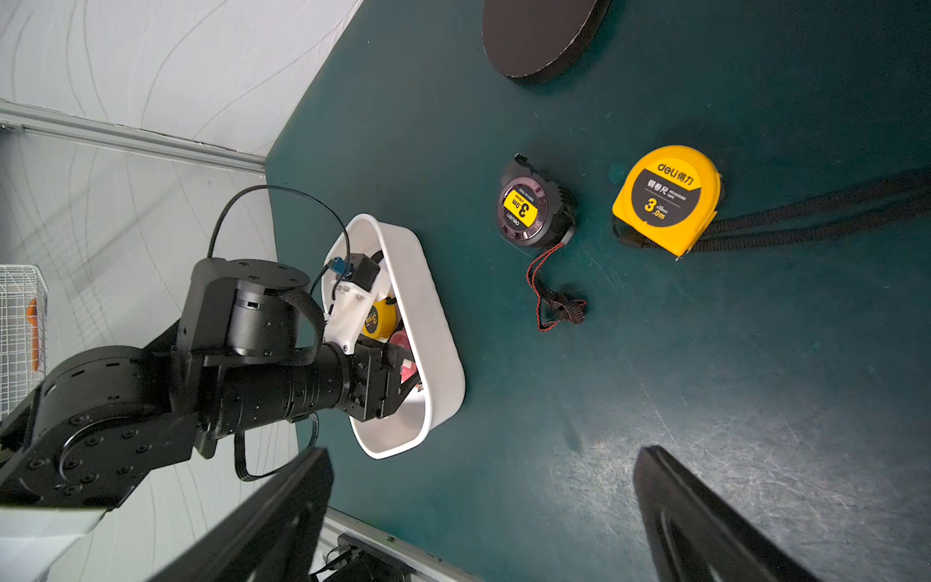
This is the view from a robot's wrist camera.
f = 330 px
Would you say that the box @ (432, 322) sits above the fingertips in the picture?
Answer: Yes
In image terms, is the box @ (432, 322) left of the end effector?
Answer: Yes
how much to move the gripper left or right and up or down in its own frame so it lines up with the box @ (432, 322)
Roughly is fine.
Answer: Left: 5 cm and down: 11 cm
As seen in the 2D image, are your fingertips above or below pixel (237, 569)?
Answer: Above
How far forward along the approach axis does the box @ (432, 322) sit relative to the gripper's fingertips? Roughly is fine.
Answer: 24 cm
